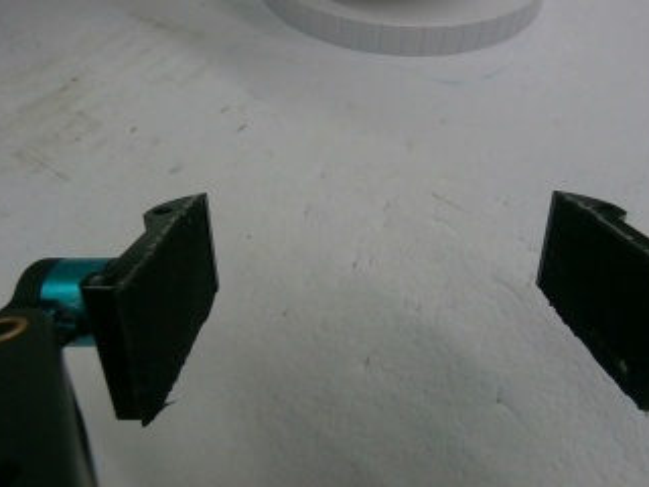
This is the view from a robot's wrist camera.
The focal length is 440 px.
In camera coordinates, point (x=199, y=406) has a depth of 0.119 m.
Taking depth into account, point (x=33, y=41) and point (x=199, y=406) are 0.211 m apart.
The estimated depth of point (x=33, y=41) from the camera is 0.224 m.
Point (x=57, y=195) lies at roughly 0.163 m from the camera.
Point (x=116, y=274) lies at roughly 0.073 m from the camera.
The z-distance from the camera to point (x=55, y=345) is 0.062 m.
